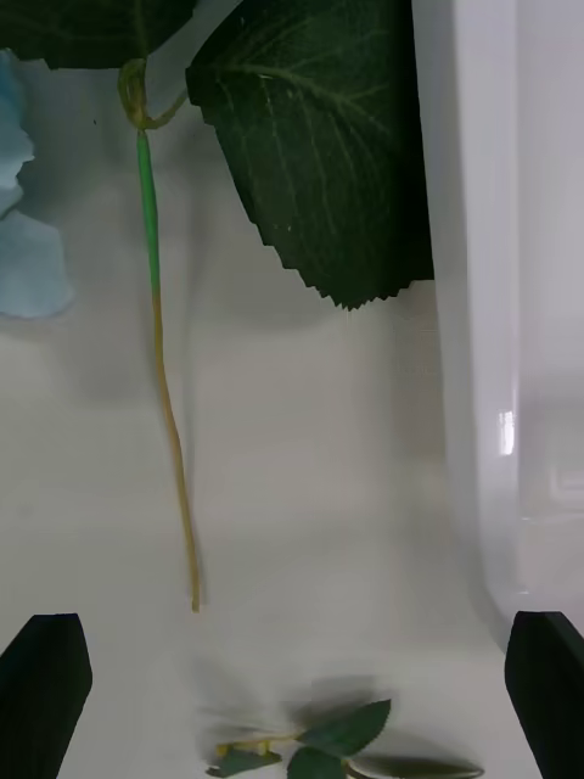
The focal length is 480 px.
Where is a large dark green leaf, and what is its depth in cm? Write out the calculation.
Pixel: (323, 147)
Edge pixels: (226, 161), (421, 144)
Apparent size = √((421 − 226)² + (161 − 144)²) = 196 px
True size ≈ 4.7 cm
Depth = focal length × true size ÷ apparent size = 480 × 4.7 ÷ 196 = 11.5 cm
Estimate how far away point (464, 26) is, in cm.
9.6
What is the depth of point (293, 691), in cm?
24.5
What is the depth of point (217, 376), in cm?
17.6
